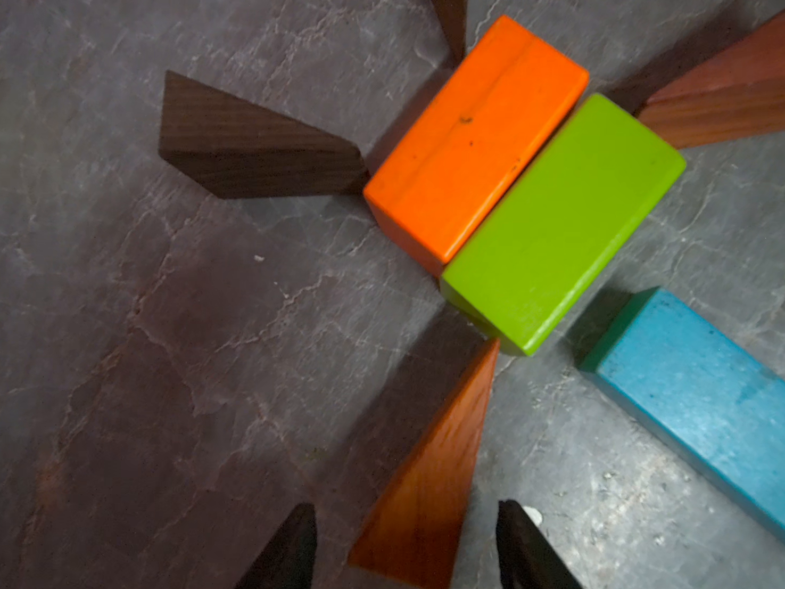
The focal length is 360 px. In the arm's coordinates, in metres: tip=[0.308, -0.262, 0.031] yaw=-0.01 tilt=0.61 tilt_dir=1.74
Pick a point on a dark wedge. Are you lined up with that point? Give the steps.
Dark wedge: at (254, 149)
Going straight down, the gripper lands at: (407, 520)
Gap right in the picture ≈ -0.042 m
Gap up in the picture ≈ 0.096 m
Picture right, in the arm's axes = (cos(yaw), sin(yaw)) = (cos(-0.01), sin(-0.01)) = (1.000, -0.010)
Picture up, in the arm's axes = (-sin(yaw), cos(yaw)) = (0.010, 1.000)
Move = gap right × picture right + gap up × picture up = -0.042 × (1.000, -0.010) + 0.096 × (0.010, 1.000) = (-0.041, 0.096) m
Target = tip + move = (0.308, -0.262) + (-0.041, 0.096) = (0.267, -0.166) m
Length of the move = √((-0.041)² + 0.096²) = 0.104 m
Lined up (within 0.02 m)? 0.104 ≥ 0.02, so no
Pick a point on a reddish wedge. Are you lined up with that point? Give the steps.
Reddish wedge: at (425, 475)
Going straight down, the gripper lands at: (407, 520)
Gap right in the picture ≈ 0.006 m
Gap up in the picture ≈ 0.013 m
Picture right, in the arm's axes = (cos(yaw), sin(yaw)) = (cos(-0.01), sin(-0.01)) = (1.000, -0.010)
Picture up, in the arm's axes = (-sin(yaw), cos(yaw)) = (0.010, 1.000)
Move = gap right × picture right + gap up × picture up = 0.006 × (1.000, -0.010) + 0.013 × (0.010, 1.000) = (0.006, 0.013) m
Target = tip + move = (0.308, -0.262) + (0.006, 0.013) = (0.314, -0.249) m
Length of the move = √(0.006² + 0.013²) = 0.014 m
Lined up (within 0.02 m)? 0.014 < 0.02, so yes
